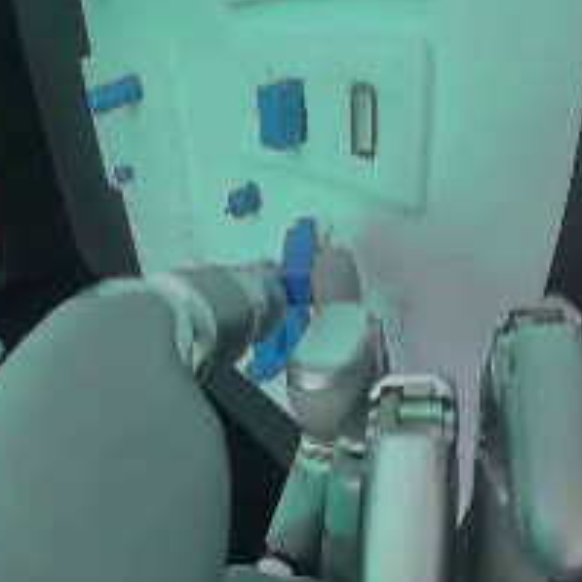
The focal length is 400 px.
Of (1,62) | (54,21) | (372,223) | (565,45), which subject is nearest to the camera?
(565,45)

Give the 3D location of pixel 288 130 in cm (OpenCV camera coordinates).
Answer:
(-0.1, -5.5, 16.6)

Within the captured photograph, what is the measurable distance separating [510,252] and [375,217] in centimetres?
6.0

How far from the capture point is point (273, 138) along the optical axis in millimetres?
165

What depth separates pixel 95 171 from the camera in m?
0.44

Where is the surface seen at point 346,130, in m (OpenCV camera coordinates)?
(0.023, -0.053, 0.159)

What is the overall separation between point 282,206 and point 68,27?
1.057 ft

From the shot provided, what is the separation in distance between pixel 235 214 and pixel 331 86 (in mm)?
89

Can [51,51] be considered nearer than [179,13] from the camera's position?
No

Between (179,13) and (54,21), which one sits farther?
(54,21)

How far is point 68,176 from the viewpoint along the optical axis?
1.799ft

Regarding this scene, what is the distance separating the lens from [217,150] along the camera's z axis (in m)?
0.24

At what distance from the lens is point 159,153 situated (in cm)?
27.9

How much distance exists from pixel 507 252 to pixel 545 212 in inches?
0.78

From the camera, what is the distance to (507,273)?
138 millimetres

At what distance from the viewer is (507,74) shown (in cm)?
11.2

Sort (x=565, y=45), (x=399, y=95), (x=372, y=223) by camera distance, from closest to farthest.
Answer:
(x=565, y=45)
(x=399, y=95)
(x=372, y=223)

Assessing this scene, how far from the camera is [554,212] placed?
0.12 m

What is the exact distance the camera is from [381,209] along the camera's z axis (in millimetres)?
170

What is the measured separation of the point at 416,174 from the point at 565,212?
0.06 meters

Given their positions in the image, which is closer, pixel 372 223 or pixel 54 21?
pixel 372 223

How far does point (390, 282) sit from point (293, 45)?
0.10 m

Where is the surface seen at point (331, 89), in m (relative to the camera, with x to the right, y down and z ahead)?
(0.018, -0.066, 0.157)
